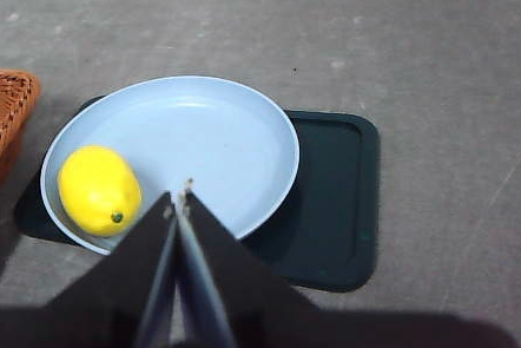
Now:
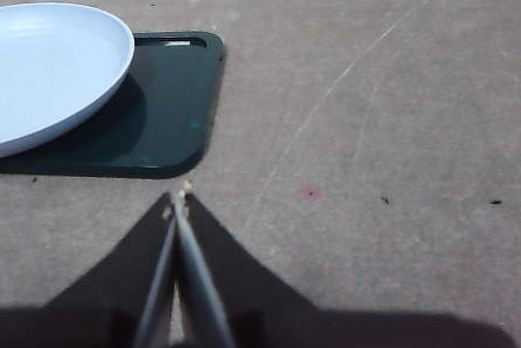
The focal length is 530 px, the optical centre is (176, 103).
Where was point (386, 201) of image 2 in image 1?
out of view
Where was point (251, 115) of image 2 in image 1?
[415, 223]
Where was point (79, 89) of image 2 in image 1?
[246, 180]
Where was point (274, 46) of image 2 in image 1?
[428, 136]
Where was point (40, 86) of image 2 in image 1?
[208, 172]
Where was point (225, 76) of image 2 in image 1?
[382, 170]
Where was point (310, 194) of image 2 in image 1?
hidden
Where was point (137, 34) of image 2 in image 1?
[289, 114]
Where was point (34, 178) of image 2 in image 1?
hidden
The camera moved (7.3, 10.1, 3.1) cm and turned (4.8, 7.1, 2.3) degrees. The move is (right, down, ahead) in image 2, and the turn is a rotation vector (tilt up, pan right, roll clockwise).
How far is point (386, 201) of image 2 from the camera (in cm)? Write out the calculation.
Match in image 1: out of view, so can't triangulate
Depth by eye ≈ 27.8 cm
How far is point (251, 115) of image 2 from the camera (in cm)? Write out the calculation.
Match in image 1: (415, 223)
Lens distortion: small
Without the rotation = (415, 223) rotated by (-4.8, -7.1, -2.3) degrees = (349, 256)
Parallax in y = 256 - 115 = 141 px
Pixels from centre = 256 - 103 = 153 px
Depth = (focal length × move down - pixels from centre × move ahead) / parallax = (530 × 10.1 - 153 × 3.1) / 141 = (5353 - 474.3) / 141 = 4878.7 / 141 = 34.6 cm
